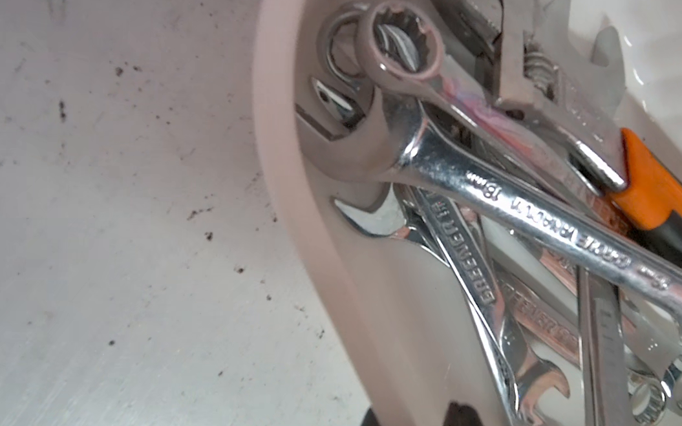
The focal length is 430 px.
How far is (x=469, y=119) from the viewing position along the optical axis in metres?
0.110

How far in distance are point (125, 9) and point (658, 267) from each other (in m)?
0.160

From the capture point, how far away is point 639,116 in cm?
14.9

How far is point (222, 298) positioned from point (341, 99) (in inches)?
2.62

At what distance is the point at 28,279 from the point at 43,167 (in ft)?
0.090

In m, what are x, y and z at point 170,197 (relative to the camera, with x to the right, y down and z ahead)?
(-0.046, -0.005, 0.133)

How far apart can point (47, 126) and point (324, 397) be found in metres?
0.108

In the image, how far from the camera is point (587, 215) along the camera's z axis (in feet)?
0.389

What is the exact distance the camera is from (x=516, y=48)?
114 mm

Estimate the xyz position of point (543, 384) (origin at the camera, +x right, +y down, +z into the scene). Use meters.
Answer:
(0.070, 0.055, 0.142)

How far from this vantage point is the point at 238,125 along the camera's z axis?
0.134 meters

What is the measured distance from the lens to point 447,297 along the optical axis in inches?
5.66

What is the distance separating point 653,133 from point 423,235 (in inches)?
3.91

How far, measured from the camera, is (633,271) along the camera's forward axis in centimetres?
11.1

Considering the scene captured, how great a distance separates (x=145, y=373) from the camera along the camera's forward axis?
13.9cm

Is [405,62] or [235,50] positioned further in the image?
[235,50]

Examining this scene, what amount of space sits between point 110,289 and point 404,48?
0.101 meters

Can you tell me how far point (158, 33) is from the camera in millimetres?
126

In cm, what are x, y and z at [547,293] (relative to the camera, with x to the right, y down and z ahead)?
(6.9, 2.5, 13.6)

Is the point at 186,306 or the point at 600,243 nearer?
the point at 600,243
